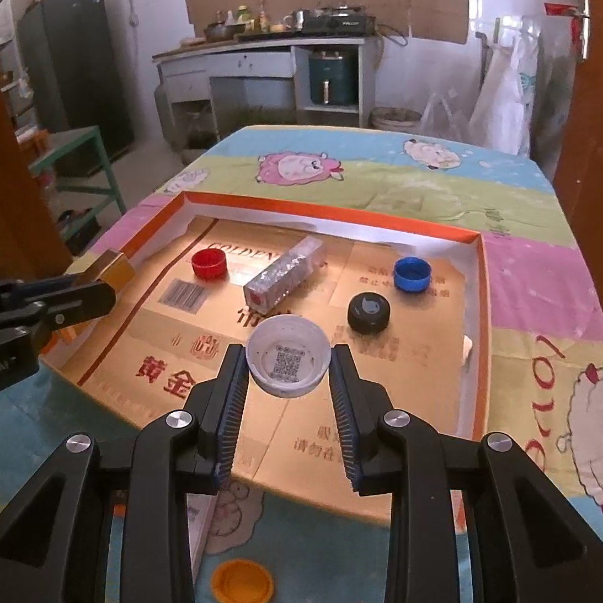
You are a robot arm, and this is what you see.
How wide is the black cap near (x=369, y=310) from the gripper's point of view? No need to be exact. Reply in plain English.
The black cap near (x=369, y=310) is approximately 3 cm in width.

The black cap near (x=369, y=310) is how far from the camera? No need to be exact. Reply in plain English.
From the lens, the black cap near (x=369, y=310) is about 22 cm away.

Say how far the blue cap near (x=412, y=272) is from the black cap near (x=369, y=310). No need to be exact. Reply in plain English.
The Euclidean distance from the blue cap near (x=412, y=272) to the black cap near (x=369, y=310) measures 6 cm.

